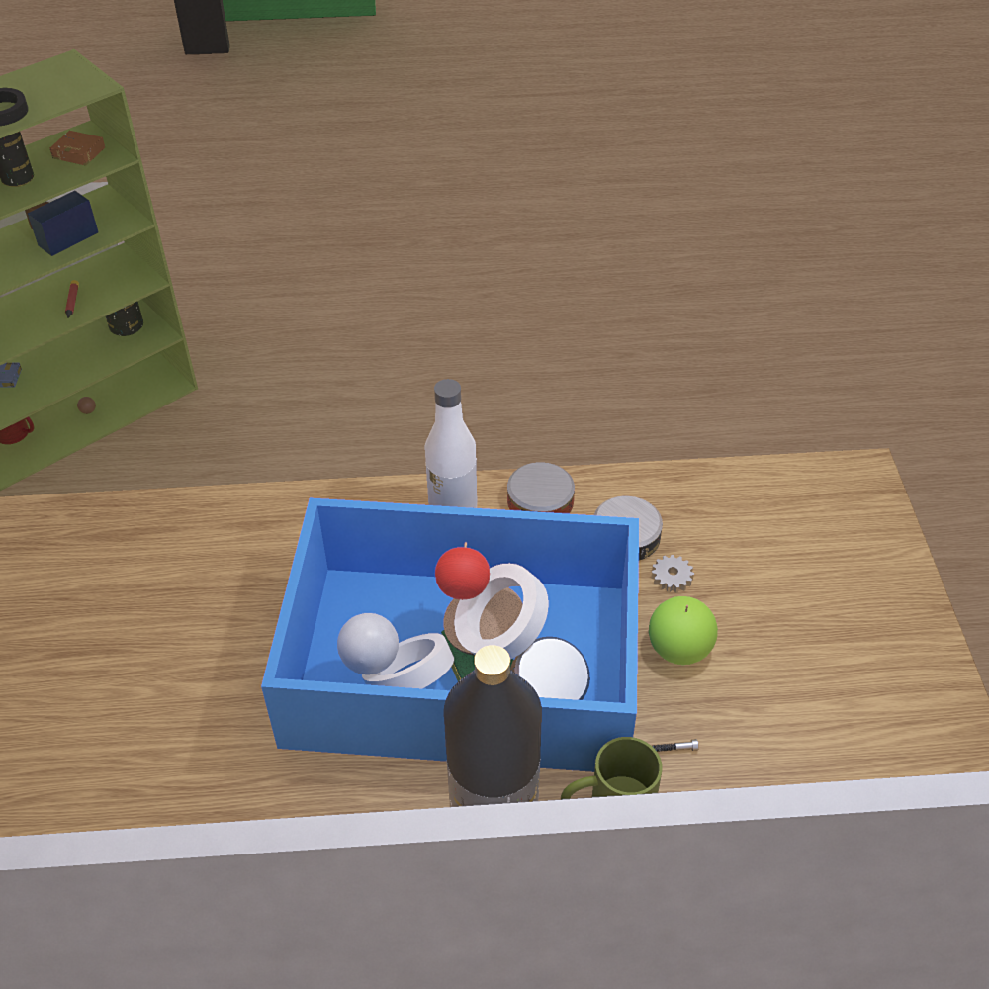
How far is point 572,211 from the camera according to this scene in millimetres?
3586

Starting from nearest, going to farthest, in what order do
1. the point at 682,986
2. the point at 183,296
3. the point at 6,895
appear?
the point at 6,895 → the point at 682,986 → the point at 183,296

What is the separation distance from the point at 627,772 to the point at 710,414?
5.946 feet

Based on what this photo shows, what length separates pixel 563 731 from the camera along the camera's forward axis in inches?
49.92

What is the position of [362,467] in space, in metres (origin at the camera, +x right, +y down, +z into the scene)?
(-0.309, -0.064, 2.898)

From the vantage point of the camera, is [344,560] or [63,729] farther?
[344,560]

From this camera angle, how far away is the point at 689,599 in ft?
4.573

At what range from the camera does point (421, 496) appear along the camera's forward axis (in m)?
1.593

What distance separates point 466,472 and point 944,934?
781 millimetres

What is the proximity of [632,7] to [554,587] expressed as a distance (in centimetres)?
350.2

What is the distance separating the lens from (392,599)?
58.15 inches

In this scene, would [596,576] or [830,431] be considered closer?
[596,576]

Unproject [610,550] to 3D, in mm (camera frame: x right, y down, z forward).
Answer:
(135, 65, 1435)

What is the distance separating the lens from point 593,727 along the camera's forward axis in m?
1.257

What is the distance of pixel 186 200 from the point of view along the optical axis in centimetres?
363.5

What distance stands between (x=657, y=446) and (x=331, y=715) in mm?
1777

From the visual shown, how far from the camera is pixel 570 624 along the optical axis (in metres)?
1.451
